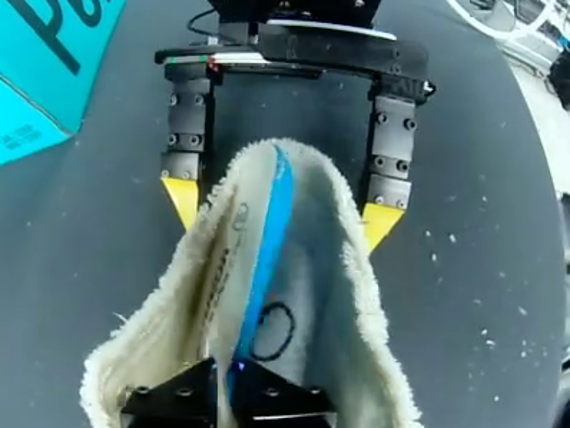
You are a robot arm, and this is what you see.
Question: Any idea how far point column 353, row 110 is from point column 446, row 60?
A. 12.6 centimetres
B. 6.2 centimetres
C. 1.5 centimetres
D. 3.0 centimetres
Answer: A

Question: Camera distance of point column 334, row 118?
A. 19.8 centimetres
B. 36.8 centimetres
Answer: A

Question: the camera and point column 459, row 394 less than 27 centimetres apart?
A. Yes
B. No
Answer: A

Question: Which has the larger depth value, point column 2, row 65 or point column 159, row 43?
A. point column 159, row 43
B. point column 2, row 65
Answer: A

